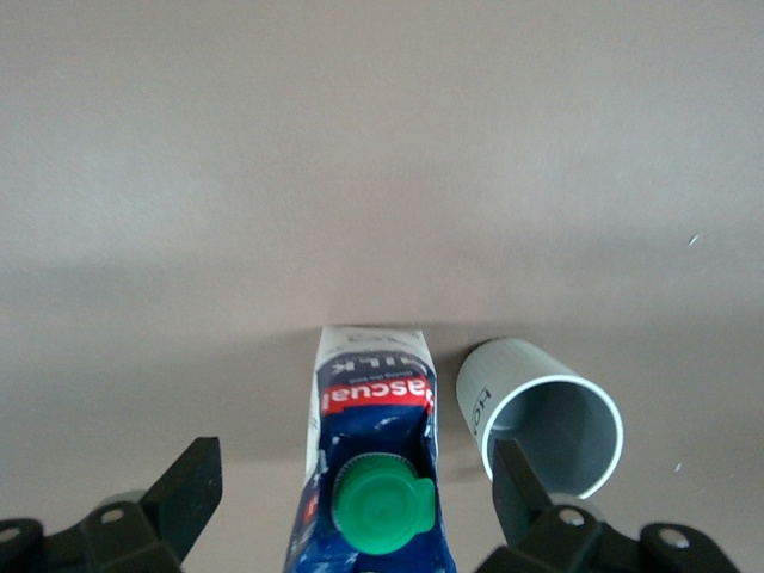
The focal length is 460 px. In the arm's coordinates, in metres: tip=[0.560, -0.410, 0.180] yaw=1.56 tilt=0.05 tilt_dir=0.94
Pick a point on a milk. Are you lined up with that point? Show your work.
Milk: pixel (373, 476)
Where the gripper would land: (358, 434)
Error right in the picture: about 0.005 m
Error up in the picture: about -0.009 m
Picture right, in the arm's axes = (cos(yaw), sin(yaw)) = (cos(1.56), sin(1.56)) = (0.011, 1.000)
Picture up, in the arm's axes = (-sin(yaw), cos(yaw)) = (-1.000, 0.011)
Move = error right * picture right + error up * picture up = 0.005 * (0.011, 1.000) + (-0.009) * (-1.000, 0.011) = (0.009, 0.005) m
Goal = tip + move = (0.560, -0.410) + (0.009, 0.005) = (0.569, -0.405) m
Length of the move = sqrt(0.009^2 + 0.005^2) = 0.010 m
Lined up (within 0.02 m)? 0.010 < 0.02, so yes
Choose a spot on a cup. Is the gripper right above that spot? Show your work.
Cup: pixel (544, 423)
Where the gripper would land: (358, 434)
Error right in the picture: about 0.135 m
Error up in the picture: about -0.060 m (as if seen from straight overhead; perspective puts the point's pixel above the landing spot)
Picture right, in the arm's axes = (cos(yaw), sin(yaw)) = (cos(1.56), sin(1.56)) = (0.011, 1.000)
Picture up, in the arm's axes = (-sin(yaw), cos(yaw)) = (-1.000, 0.011)
Move = error right * picture right + error up * picture up = 0.135 * (0.011, 1.000) + (-0.060) * (-1.000, 0.011) = (0.061, 0.134) m
Goal = tip + move = (0.560, -0.410) + (0.061, 0.134) = (0.621, -0.276) m
Length of the move = sqrt(0.061^2 + 0.134^2) = 0.147 m
Lined up (within 0.02 m)? 0.147 >= 0.02, so no
